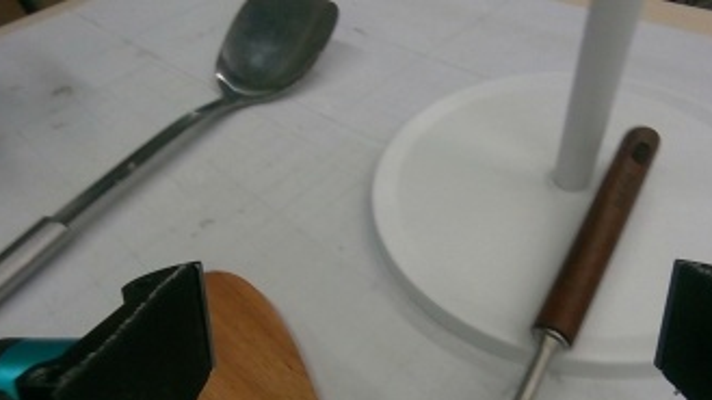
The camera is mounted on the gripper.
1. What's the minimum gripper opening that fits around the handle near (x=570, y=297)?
Approx. 1.4 cm
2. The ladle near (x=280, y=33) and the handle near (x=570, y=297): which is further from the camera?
The ladle
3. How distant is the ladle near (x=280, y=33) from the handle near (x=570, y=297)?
Approx. 28.4 cm
